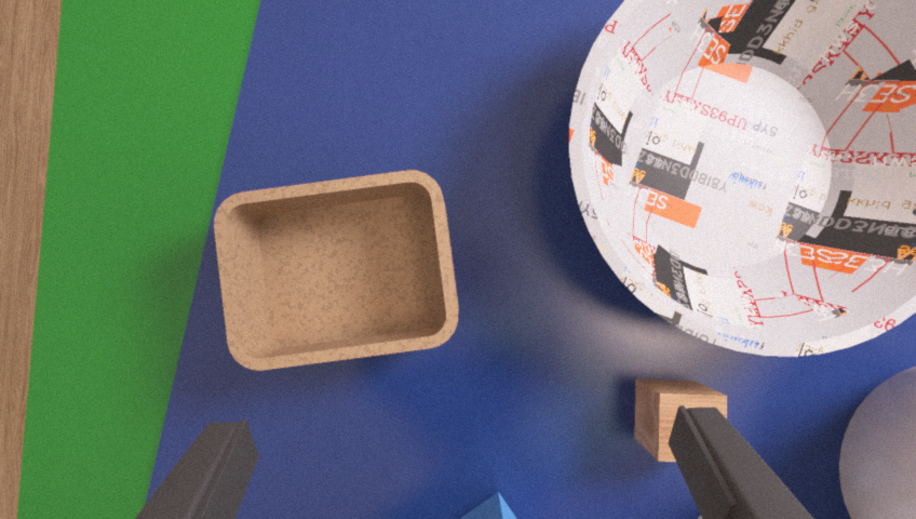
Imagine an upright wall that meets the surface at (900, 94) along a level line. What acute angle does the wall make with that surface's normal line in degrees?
51

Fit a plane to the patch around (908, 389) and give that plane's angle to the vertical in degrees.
16

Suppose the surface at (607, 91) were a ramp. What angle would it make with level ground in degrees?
52

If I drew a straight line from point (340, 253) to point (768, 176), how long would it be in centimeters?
14.8

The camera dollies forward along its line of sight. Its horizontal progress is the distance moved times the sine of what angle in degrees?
2

